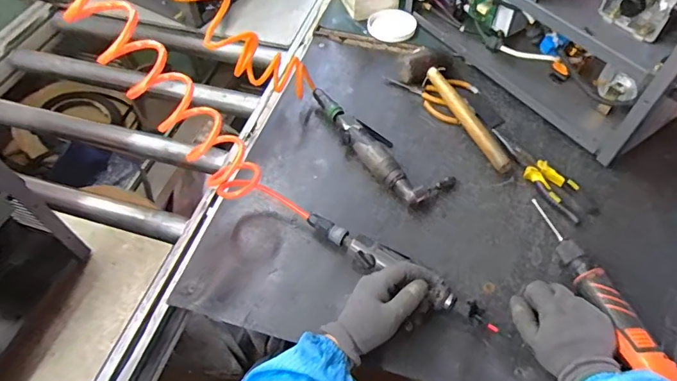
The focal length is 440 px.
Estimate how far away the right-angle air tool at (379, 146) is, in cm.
74.0
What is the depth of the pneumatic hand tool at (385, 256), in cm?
60.4
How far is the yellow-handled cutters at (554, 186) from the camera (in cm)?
69.4
